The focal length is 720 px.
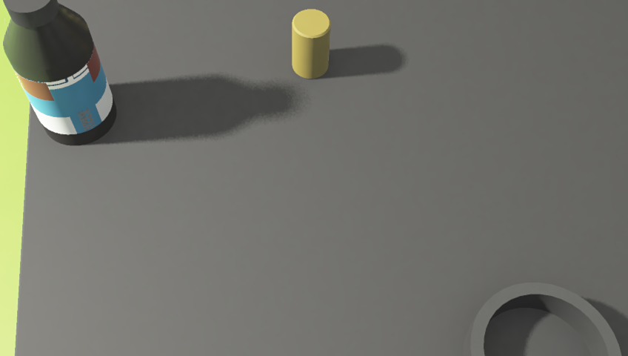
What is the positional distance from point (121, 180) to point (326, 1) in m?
0.236

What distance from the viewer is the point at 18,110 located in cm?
130.9

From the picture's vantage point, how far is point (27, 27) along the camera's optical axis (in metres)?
0.443

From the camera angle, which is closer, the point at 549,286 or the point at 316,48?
the point at 549,286

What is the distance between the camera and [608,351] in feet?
1.427

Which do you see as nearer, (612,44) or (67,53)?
(67,53)

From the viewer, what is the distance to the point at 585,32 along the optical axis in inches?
23.71

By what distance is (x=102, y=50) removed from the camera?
578 mm

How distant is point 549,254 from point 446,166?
96mm

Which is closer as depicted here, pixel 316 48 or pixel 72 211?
pixel 72 211

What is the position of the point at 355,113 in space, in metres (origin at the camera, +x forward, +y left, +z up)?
(0.552, -0.032, 0.049)

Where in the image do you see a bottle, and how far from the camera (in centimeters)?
(59, 70), 46.1 centimeters

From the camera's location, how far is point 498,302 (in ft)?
1.476

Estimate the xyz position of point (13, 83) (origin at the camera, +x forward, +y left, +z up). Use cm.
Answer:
(134.0, 56.3, 17.7)

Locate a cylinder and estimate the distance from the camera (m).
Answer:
(311, 43), 0.532 m

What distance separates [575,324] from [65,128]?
0.374m

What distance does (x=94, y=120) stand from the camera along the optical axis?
51.6 cm

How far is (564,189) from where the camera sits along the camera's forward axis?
522 mm

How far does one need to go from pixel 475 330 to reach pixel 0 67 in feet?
3.911
